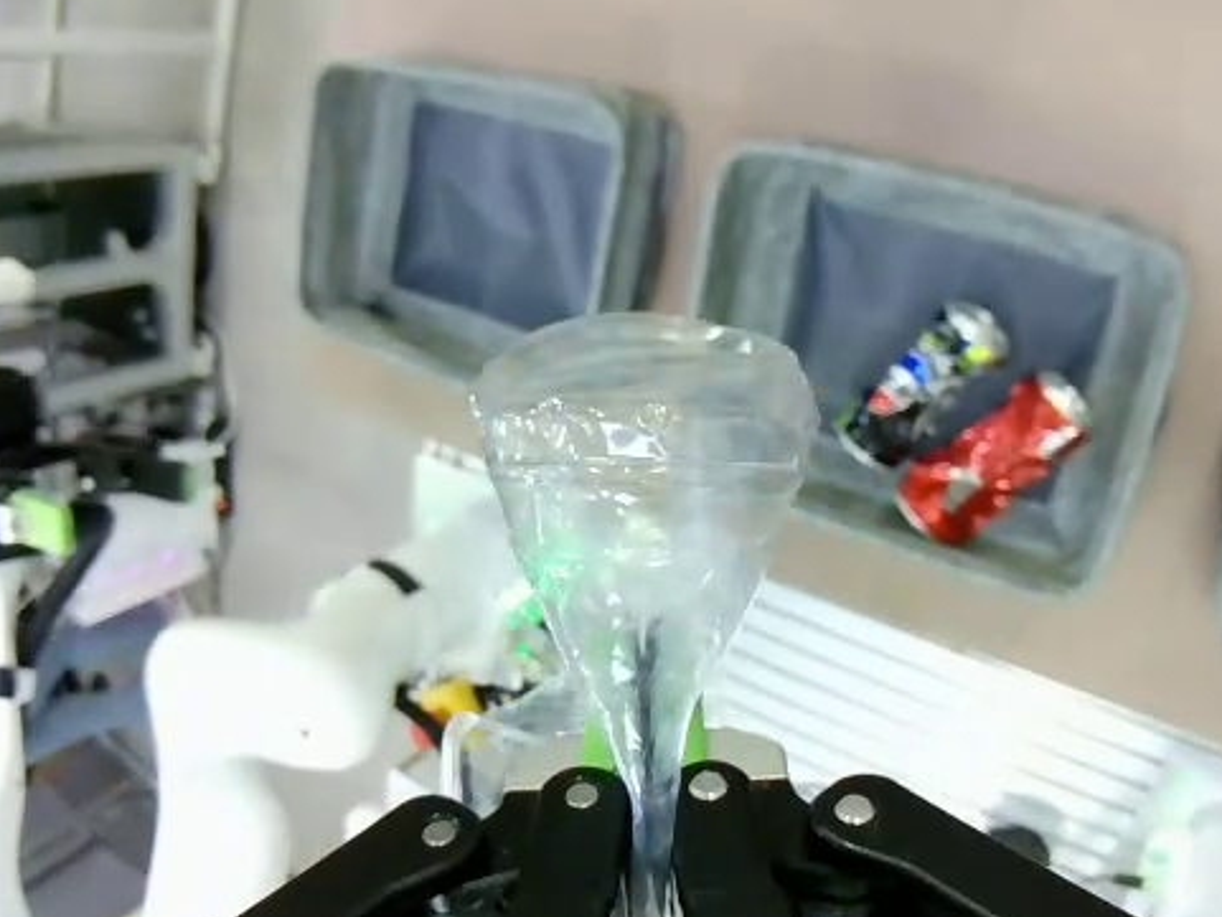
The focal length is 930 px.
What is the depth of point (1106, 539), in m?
0.482
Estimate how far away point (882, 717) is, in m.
0.827
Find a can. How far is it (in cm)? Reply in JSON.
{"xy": [882, 433], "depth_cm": 56.4}
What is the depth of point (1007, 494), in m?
0.542
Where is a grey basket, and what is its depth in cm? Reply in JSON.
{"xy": [481, 209], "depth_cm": 72.1}
